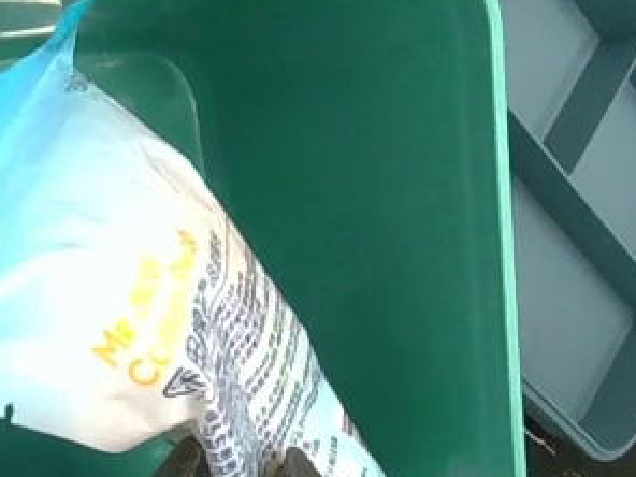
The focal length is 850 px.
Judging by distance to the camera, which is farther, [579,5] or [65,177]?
[579,5]

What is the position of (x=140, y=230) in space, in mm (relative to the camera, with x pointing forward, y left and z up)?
(125, 26, 1)

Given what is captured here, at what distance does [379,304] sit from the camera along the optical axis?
211mm

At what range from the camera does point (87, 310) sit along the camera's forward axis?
11.5 cm

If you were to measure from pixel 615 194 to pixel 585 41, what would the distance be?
0.223ft

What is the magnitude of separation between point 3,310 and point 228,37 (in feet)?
0.440

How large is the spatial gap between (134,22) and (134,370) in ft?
0.414

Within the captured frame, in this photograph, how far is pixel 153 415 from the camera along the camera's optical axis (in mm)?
118

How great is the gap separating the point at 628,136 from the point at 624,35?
4.7cm

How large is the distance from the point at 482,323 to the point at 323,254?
5.6 cm

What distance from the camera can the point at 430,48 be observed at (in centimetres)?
18.0

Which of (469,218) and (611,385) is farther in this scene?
(611,385)

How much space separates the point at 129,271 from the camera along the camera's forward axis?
0.121 metres

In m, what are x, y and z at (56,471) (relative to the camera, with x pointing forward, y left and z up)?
(0.246, 0.080, -0.071)

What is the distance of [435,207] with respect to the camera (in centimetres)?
19.0

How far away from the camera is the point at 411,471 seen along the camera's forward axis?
0.686 ft

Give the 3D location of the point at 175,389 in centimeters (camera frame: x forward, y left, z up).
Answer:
(11.9, 2.1, -2.2)

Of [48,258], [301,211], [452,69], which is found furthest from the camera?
[301,211]

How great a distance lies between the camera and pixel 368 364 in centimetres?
21.7

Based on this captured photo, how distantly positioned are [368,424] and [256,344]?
90 millimetres

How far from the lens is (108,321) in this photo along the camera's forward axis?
11.6cm

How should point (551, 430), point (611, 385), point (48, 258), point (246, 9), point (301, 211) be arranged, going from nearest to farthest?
1. point (48, 258)
2. point (246, 9)
3. point (301, 211)
4. point (551, 430)
5. point (611, 385)

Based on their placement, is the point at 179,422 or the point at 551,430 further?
the point at 551,430
